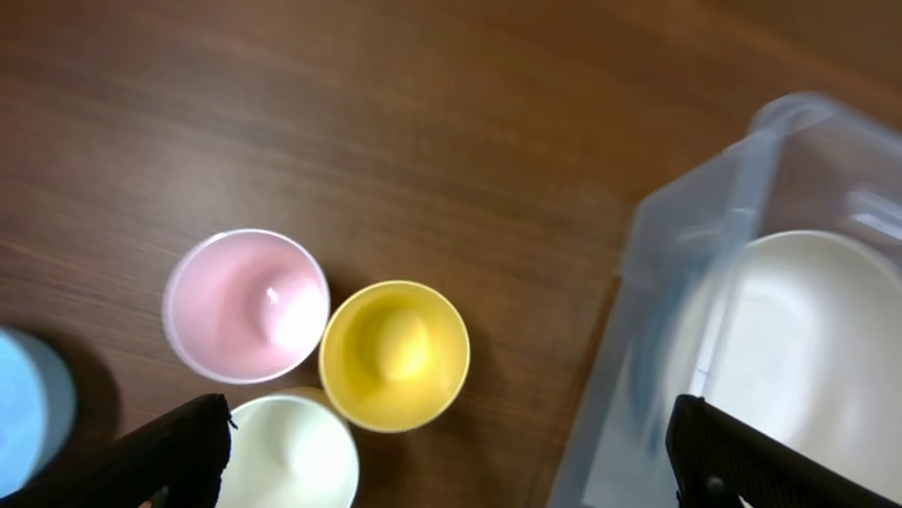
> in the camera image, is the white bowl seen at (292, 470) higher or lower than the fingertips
Lower
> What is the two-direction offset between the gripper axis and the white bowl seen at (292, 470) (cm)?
10 cm left; 18 cm down
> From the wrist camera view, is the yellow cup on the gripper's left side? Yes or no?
Yes
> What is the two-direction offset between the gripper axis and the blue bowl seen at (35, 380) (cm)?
22 cm left; 10 cm down
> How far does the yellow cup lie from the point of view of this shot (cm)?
32 cm
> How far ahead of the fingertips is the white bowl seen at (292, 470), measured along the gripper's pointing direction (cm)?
13 cm
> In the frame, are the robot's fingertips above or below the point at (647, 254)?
Below
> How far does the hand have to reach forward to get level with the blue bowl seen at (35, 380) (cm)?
12 cm
